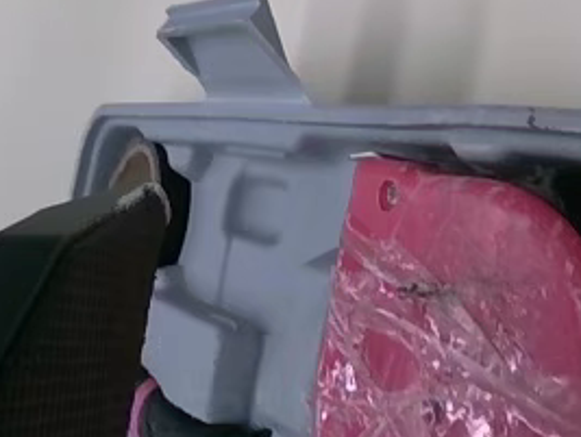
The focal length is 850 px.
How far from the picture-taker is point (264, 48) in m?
0.156

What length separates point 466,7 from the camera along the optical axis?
15.3 centimetres

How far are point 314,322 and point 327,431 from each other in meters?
0.028

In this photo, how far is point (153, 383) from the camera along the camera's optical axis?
18.4 cm

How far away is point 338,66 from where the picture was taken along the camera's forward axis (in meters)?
0.188

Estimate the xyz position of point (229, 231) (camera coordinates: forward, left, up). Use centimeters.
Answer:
(18.2, 1.2, -0.2)

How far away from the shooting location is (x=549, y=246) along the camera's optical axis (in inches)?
3.69

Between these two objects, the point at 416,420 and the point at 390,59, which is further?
the point at 390,59

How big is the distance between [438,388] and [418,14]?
0.085 m

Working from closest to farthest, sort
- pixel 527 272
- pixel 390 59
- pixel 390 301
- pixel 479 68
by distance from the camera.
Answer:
pixel 527 272
pixel 390 301
pixel 479 68
pixel 390 59

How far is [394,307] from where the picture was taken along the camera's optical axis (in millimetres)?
117

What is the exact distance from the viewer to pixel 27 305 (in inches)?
2.77

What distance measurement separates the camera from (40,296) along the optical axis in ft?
0.236

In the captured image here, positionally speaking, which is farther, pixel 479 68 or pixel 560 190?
pixel 479 68

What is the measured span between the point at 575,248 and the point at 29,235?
0.056 metres

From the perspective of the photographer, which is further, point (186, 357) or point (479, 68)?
point (186, 357)

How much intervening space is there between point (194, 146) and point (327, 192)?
44 mm

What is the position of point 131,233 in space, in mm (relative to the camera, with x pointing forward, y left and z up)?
(95, 17, -1)

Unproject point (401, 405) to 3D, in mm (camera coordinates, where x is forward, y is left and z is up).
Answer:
(114, -15, -24)

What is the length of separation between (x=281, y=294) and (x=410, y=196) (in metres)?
0.052

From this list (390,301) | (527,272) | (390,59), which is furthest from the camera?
(390,59)

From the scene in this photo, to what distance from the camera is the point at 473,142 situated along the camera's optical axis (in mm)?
107
